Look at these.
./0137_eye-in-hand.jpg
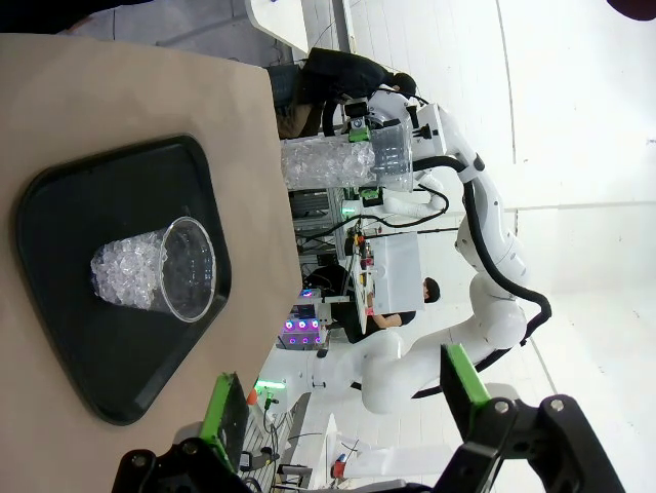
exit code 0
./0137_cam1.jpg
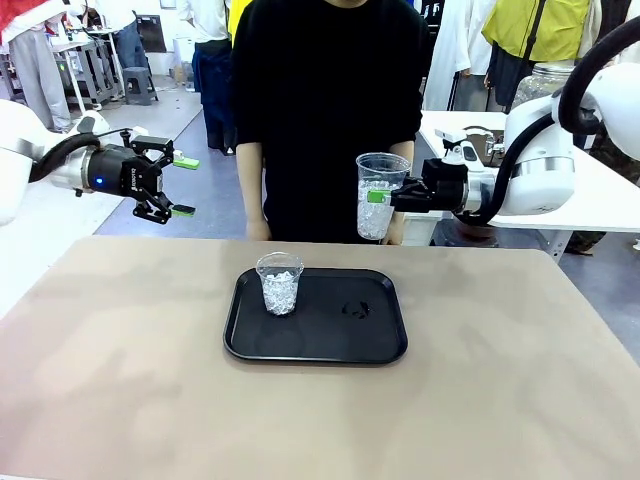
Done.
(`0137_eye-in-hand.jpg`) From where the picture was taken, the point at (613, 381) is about 2.4 m away.
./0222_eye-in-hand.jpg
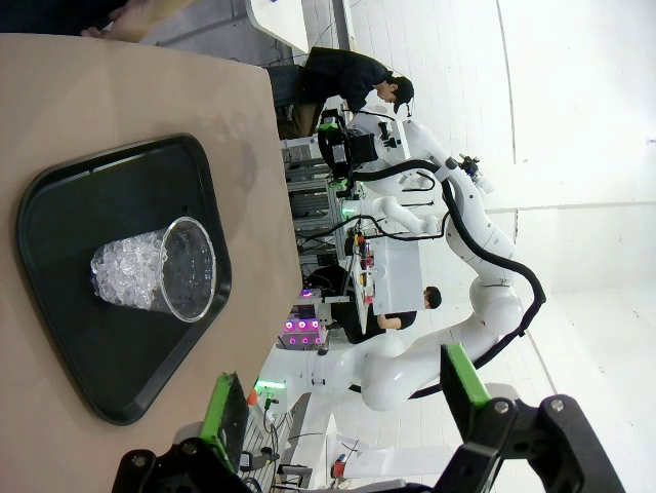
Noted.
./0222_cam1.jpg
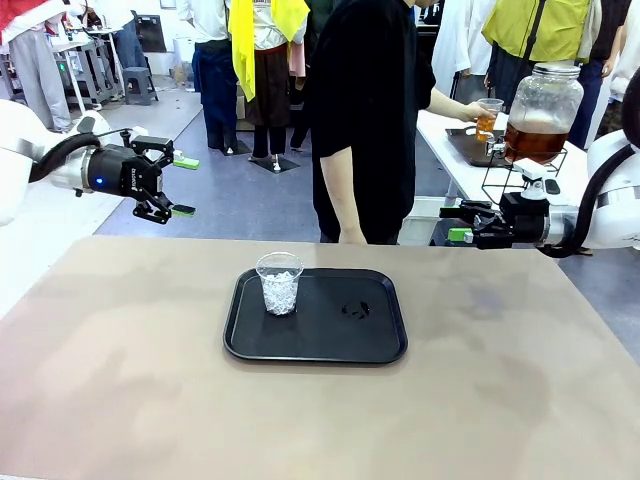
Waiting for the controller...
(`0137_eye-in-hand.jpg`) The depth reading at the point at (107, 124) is 0.3 m.
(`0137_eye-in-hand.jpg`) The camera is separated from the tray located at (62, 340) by 0.3 m.
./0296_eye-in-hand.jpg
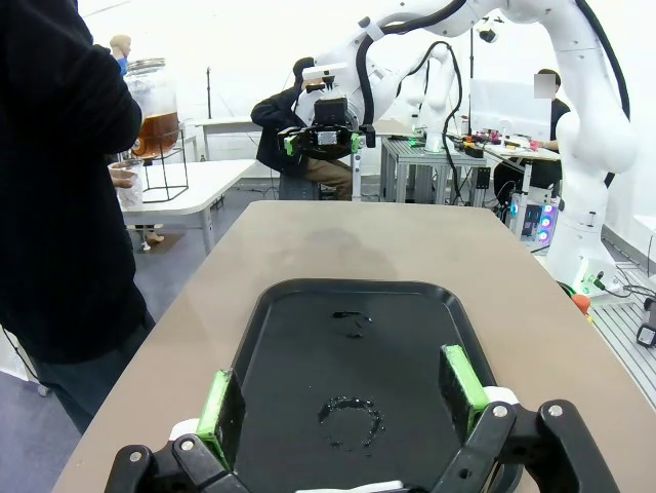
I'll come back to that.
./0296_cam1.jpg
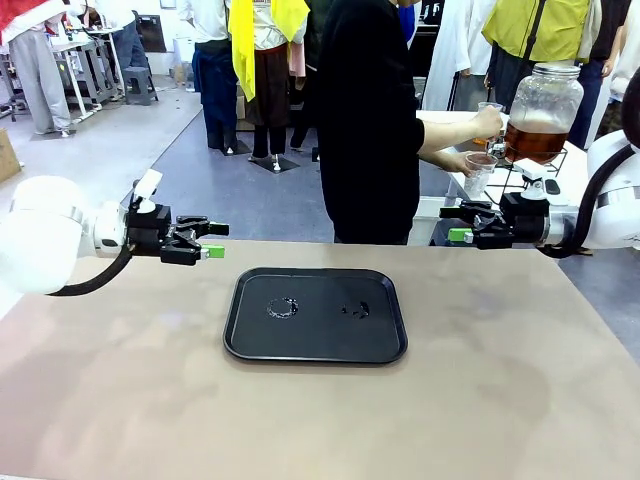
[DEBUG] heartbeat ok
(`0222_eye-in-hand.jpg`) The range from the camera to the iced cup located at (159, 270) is 0.3 m.
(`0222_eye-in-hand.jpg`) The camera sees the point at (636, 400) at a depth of 2.1 m.
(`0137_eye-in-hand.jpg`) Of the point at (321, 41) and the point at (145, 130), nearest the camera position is the point at (145, 130).
